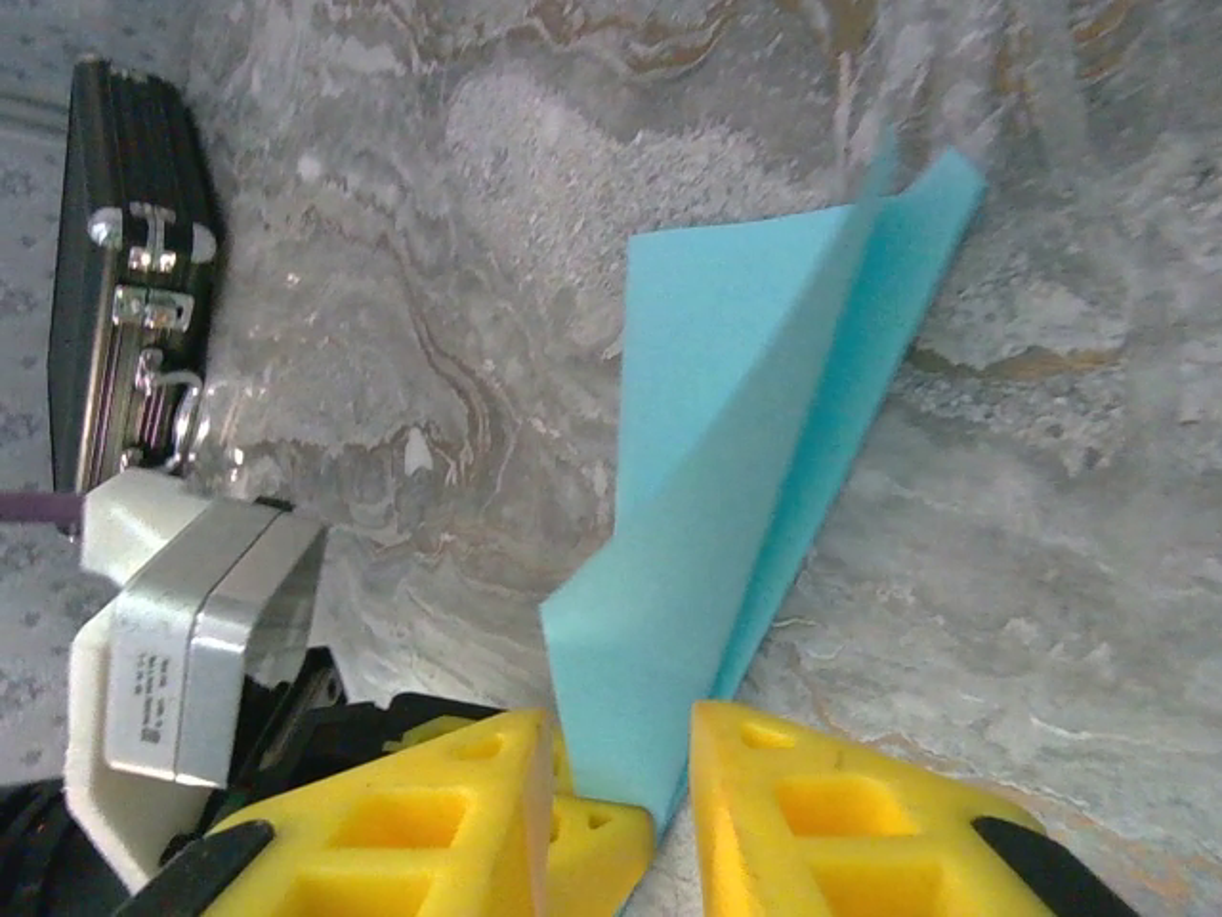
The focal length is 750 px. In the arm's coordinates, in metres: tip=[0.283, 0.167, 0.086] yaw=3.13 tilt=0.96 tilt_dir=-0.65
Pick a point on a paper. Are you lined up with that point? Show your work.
Paper: at (770, 329)
Where the gripper would land if lowered straight down: (905, 661)
Error right in the image ~ -0.026 m
Error up in the image ~ 0.068 m
Image right, in the arm's axes = (cos(yaw), sin(yaw)) = (cos(3.13), sin(3.13)) = (-1.000, 0.012)
Image up, in the arm's axes = (-sin(yaw), cos(yaw)) = (-0.012, -1.000)
Move = error right * image right + error up * image up = -0.026 * (-1.000, 0.012) + 0.068 * (-0.012, -1.000) = (0.025, -0.068) m
Goal = tip + move = (0.283, 0.167) + (0.025, -0.068) = (0.308, 0.099) m
Distance to move = sqrt(0.025**2 + (-0.068)**2) = 0.072 m
Lined up (within 0.02 m)? 0.072 >= 0.02, so no
